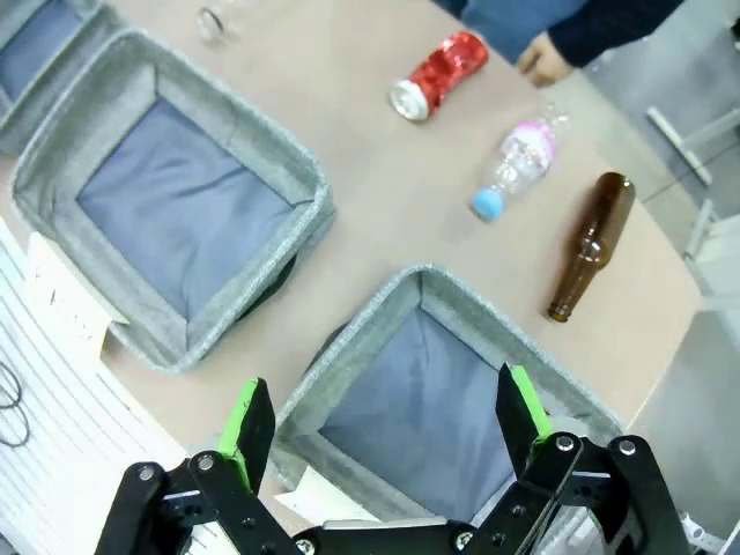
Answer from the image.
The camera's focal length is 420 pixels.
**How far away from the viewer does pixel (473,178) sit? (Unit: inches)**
17.8 inches

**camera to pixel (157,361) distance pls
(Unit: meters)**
0.324 meters

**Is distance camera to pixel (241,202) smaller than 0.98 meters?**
yes

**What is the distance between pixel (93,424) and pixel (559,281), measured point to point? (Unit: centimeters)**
65.8 centimeters

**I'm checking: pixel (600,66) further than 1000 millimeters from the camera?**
yes

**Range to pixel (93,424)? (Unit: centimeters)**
50.0 centimeters

